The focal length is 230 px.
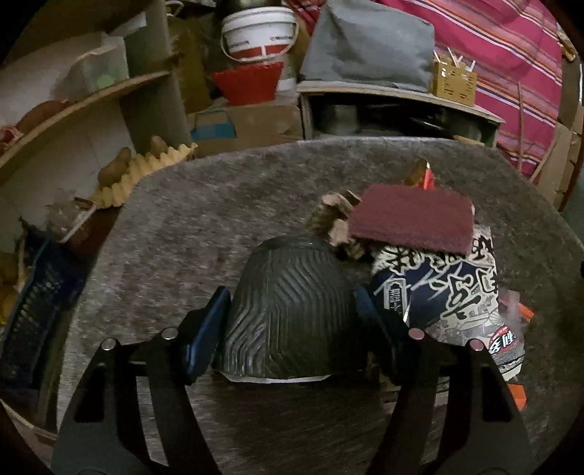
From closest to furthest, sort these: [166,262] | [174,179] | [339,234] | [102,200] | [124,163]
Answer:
[339,234], [166,262], [174,179], [102,200], [124,163]

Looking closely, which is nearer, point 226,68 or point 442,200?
point 442,200

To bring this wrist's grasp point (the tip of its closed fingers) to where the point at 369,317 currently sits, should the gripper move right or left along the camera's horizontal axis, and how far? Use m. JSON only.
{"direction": "right", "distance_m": 0.034}

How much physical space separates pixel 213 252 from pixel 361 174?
19.7cm

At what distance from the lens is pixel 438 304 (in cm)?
8.9

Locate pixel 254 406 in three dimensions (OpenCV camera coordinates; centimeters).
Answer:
(-2.2, 10.4, 10.5)

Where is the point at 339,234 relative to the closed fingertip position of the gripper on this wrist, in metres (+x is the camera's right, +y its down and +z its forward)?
(0.035, -0.034, 0.032)

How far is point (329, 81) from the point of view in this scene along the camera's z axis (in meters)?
0.693

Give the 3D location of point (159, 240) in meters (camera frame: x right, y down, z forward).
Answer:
(-0.143, 0.008, 0.214)

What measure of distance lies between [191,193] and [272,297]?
0.725 feet

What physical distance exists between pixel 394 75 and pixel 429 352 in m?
0.837

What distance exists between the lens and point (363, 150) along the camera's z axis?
0.306 m

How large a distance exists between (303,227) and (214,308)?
134 mm

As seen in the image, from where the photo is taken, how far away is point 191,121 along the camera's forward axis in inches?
23.77

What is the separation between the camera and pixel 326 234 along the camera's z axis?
198 millimetres

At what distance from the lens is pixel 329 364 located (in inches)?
3.20

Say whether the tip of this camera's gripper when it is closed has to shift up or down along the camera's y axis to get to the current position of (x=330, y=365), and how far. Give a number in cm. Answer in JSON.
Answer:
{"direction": "down", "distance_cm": 2.0}

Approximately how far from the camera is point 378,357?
0.245ft

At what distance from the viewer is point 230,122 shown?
0.591 metres

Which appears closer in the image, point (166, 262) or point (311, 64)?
point (166, 262)

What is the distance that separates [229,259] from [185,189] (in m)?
0.148

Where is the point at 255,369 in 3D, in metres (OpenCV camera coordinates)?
(-0.015, 0.055, 0.079)

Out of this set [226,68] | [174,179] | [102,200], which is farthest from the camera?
[226,68]

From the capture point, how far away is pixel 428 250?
0.114m

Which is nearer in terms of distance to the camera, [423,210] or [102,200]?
[423,210]

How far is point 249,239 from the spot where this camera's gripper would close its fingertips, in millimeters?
89
